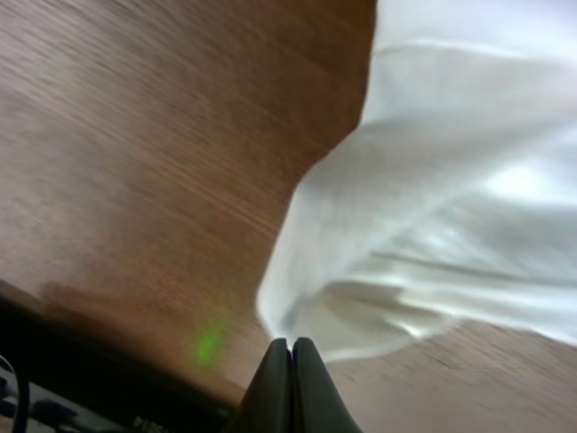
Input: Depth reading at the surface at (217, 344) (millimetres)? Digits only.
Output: 191
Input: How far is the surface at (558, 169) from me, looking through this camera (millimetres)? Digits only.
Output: 100
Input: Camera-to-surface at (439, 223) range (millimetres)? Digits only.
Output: 117
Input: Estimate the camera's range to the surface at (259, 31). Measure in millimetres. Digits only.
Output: 101
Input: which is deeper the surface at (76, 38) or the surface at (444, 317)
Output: surface at (444, 317)
